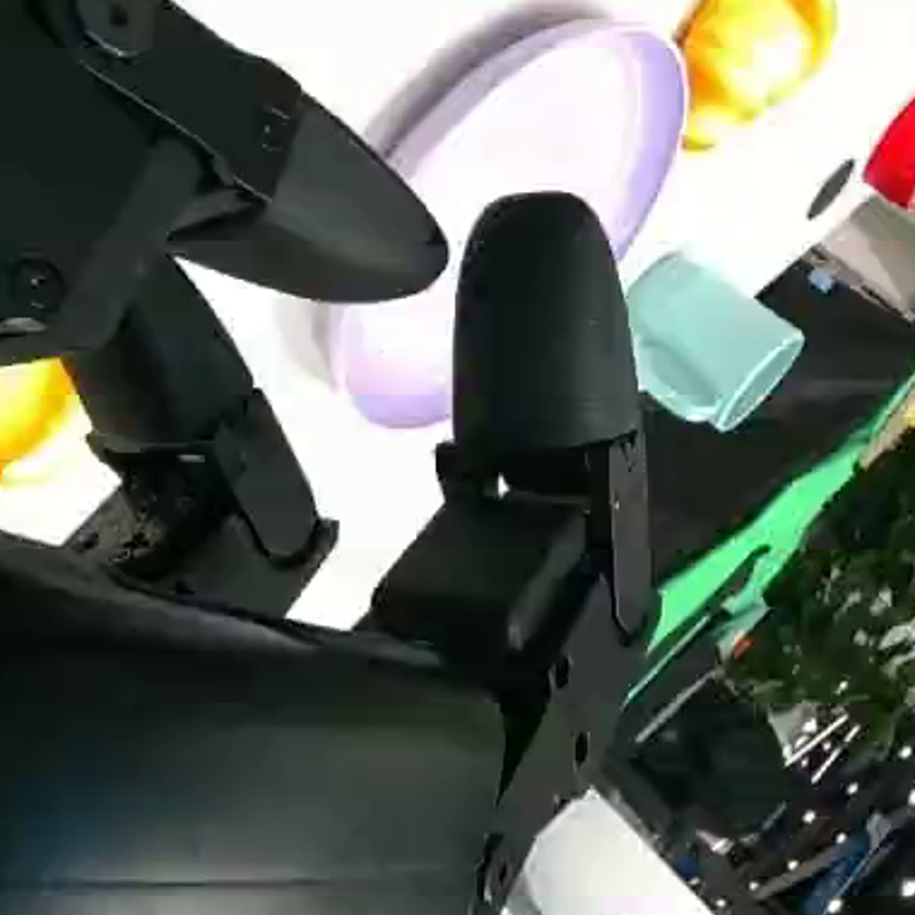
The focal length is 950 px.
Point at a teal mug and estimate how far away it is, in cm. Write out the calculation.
Pixel: (711, 350)
Opposite edges: (659, 401), (736, 290)
Size in pixels = √((736 - 659)² + (401 - 290)²) = 135 px
True size ≈ 8.2 cm
Depth = focal length × true size / size in pixels = 950 × 8.2 / 135 = 57.7 cm
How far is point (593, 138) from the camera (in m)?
0.405
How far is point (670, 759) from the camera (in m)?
3.691
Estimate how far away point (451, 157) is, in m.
0.344
